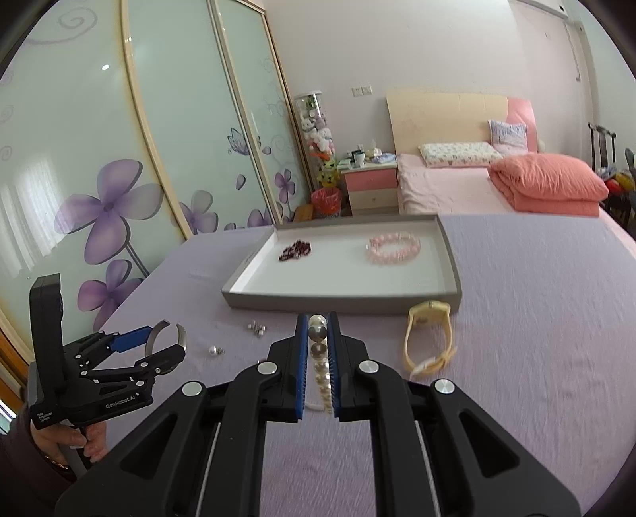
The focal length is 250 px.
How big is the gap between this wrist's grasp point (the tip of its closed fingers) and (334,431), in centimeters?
13.1

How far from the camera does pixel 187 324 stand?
1.145ft

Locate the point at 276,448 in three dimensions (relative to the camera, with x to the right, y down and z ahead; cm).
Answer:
(-3.8, 17.5, 17.4)

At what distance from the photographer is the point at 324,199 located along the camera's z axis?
2013 millimetres

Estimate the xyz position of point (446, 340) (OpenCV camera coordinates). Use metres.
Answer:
(0.130, 0.083, 0.214)

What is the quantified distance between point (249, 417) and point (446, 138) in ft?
7.645

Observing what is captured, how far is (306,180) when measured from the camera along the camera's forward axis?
2328 mm

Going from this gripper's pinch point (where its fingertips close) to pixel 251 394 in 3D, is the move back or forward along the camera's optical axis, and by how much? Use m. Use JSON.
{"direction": "back", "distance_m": 0.069}

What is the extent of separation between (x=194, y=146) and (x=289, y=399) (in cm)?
127.3

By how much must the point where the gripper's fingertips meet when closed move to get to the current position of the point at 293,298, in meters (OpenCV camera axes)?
(-0.030, 0.013, 0.173)

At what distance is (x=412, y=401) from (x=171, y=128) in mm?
1227

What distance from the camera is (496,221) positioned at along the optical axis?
15.11 inches

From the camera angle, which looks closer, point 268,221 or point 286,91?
point 268,221

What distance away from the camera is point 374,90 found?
5.766 ft

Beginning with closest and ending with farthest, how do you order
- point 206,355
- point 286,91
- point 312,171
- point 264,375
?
point 264,375 < point 206,355 < point 286,91 < point 312,171

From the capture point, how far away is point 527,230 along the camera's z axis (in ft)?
1.106

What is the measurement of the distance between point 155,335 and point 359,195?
1.983 m

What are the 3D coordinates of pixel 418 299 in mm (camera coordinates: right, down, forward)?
(112, 46, 253)

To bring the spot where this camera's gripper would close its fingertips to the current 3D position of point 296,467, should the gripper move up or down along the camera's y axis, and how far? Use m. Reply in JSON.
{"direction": "down", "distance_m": 0.146}

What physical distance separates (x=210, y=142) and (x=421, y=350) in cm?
133.8

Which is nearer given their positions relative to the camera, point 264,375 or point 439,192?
point 264,375

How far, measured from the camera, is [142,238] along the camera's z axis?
2.425 feet

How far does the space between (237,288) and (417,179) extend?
1442 mm

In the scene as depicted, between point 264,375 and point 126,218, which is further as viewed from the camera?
point 126,218

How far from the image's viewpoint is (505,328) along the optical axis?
21.1 centimetres

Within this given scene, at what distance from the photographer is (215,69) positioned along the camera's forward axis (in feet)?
3.480

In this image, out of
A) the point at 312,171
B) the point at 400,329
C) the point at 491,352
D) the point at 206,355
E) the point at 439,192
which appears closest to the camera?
the point at 491,352
